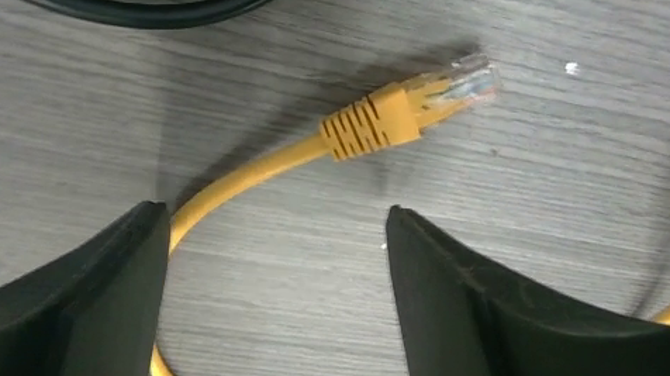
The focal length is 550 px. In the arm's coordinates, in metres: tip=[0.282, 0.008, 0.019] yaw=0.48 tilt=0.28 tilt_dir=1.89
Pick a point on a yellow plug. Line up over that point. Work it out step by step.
Yellow plug: at (393, 114)
Where the gripper would land: (276, 193)
Gap right in the image ≈ 0.028 m
Gap up in the image ≈ 0.032 m
Image right, in the arm's axes = (cos(yaw), sin(yaw)) = (cos(0.48), sin(0.48)) = (0.887, 0.462)
Image up, in the arm's axes = (-sin(yaw), cos(yaw)) = (-0.462, 0.887)
Move = gap right · image right + gap up · image up = 0.028 · (0.887, 0.462) + 0.032 · (-0.462, 0.887) = (0.010, 0.041) m
New position = tip + move = (0.282, 0.008) + (0.010, 0.041) = (0.292, 0.049) m
Length of the move = √(0.010² + 0.041²) = 0.042 m
Lined up to begin with (within 0.02 m)? 0.042 ≥ 0.02, so no
